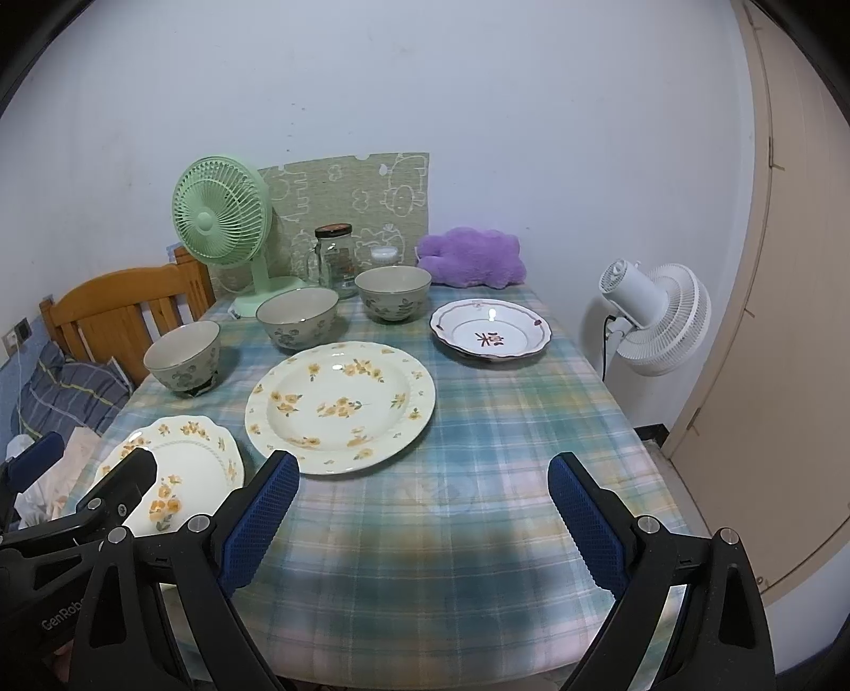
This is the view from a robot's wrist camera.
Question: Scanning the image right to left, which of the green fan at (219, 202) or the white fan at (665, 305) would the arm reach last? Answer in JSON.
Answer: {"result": "the green fan"}

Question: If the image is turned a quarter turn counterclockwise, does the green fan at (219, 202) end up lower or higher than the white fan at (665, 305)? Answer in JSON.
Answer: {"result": "lower"}

